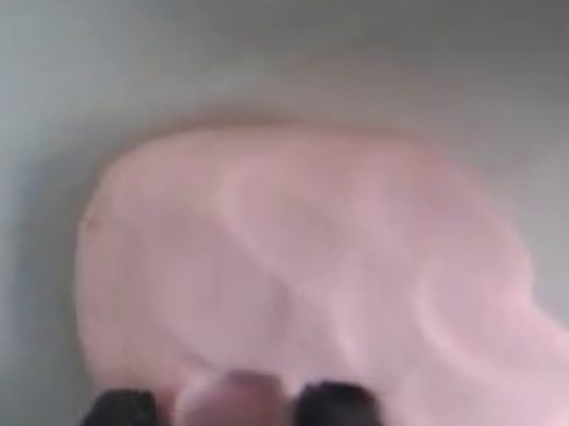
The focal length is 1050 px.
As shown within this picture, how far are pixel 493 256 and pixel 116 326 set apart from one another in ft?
0.142

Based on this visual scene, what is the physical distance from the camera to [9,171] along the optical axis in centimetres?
12.5

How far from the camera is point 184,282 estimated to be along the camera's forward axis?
4.48 inches

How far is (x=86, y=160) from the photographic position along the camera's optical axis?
0.410 feet

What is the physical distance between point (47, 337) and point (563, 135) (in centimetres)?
6.9

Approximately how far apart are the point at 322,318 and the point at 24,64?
45mm

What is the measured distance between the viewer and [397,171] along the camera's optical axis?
117mm

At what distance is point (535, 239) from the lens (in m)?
0.130

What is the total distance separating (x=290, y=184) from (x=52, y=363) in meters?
0.045

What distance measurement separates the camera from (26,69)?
12.1 cm

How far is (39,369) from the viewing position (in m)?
0.137

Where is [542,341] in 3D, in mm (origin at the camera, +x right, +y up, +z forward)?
(29, -15, 122)

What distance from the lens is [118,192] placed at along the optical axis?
12.0cm

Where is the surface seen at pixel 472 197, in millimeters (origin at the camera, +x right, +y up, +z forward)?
(22, 2, 124)

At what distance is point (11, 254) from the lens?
13.0cm

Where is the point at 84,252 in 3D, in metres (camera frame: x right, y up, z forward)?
(-0.024, -0.005, 0.124)
